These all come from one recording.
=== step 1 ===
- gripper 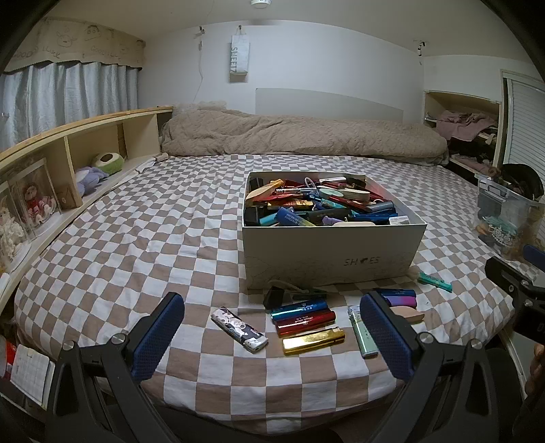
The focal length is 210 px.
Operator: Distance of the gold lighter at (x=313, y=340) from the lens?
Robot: 227 millimetres
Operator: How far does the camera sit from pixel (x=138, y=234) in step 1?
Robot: 409 millimetres
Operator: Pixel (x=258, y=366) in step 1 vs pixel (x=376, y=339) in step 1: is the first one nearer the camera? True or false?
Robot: false
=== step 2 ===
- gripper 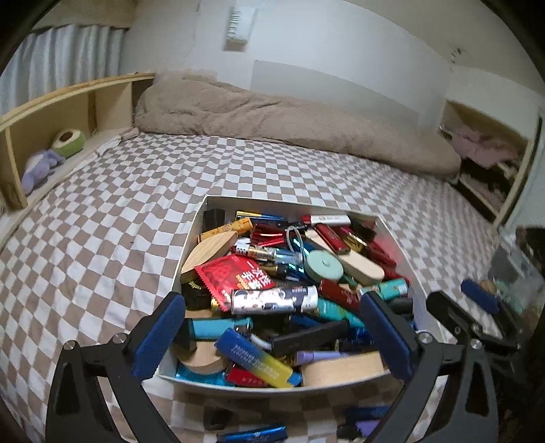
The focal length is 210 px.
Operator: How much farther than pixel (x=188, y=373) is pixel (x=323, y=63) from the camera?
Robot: 728 millimetres
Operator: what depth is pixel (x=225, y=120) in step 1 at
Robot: 1052 millimetres
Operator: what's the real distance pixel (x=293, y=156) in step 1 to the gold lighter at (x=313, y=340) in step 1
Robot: 1008 millimetres
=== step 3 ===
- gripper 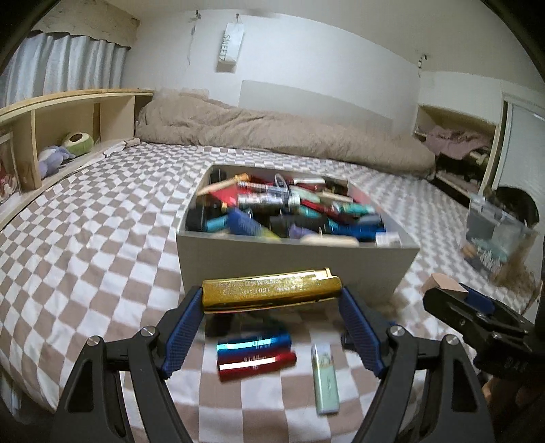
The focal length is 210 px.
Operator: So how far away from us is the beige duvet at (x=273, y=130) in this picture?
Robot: 1024 millimetres
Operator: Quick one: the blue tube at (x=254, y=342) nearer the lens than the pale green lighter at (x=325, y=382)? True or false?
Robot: false
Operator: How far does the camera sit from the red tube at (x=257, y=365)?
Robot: 175 millimetres
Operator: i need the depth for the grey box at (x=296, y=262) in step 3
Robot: 210 millimetres
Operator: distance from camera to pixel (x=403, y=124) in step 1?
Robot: 1175 millimetres
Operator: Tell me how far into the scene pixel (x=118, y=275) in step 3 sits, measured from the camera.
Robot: 236 millimetres
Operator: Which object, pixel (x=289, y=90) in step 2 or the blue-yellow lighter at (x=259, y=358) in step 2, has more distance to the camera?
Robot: pixel (x=289, y=90) in step 2
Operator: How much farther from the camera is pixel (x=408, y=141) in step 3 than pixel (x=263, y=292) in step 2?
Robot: 974 millimetres
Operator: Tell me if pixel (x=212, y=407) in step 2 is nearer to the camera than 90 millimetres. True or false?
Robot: false
